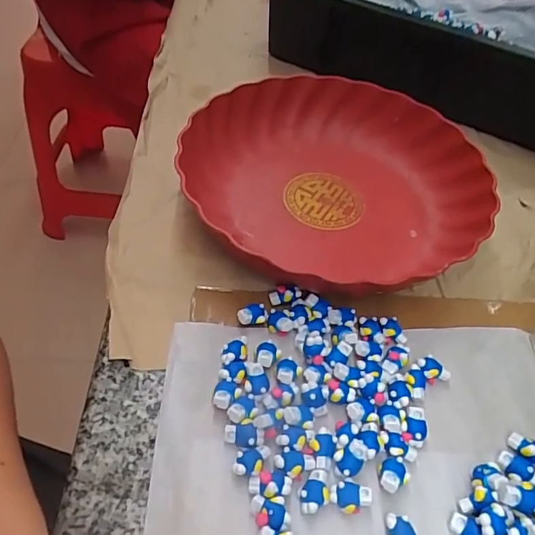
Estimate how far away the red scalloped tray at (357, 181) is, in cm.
38.0
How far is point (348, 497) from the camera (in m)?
0.24
